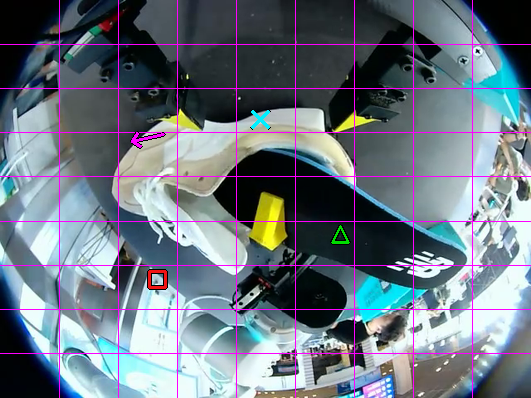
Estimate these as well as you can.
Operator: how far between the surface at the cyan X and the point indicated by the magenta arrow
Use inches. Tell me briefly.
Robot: 7.1 inches
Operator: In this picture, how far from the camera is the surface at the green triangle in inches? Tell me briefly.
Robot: Around 4.4 inches.
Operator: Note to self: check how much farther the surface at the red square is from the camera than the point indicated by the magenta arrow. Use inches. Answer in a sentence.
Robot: It's 69.4 inches deeper.
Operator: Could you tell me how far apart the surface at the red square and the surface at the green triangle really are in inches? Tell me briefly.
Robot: Around 107.3 inches, point to point.
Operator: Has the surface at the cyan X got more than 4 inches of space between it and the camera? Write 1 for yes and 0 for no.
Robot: 1
